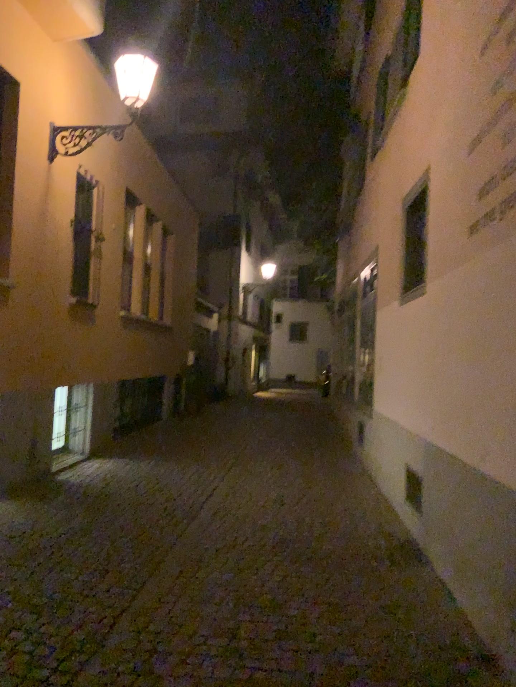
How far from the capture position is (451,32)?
4430 mm

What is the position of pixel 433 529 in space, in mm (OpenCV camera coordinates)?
(1295, 1422, 4223)

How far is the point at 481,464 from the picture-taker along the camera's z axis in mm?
3270

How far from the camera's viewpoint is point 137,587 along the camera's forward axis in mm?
3703

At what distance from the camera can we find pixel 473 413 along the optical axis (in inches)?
137

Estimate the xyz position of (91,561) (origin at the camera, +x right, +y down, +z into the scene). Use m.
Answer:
(-1.18, 1.60, 4.08)

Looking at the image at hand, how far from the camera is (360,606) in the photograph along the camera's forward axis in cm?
349

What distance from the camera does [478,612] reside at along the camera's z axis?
10.0 feet

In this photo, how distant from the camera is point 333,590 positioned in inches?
146

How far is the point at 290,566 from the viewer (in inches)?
162

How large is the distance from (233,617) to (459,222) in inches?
115

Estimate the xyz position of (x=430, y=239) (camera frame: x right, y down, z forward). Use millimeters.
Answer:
(1437, -808, 4758)

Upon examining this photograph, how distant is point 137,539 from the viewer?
4559mm

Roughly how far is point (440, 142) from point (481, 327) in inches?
74.7
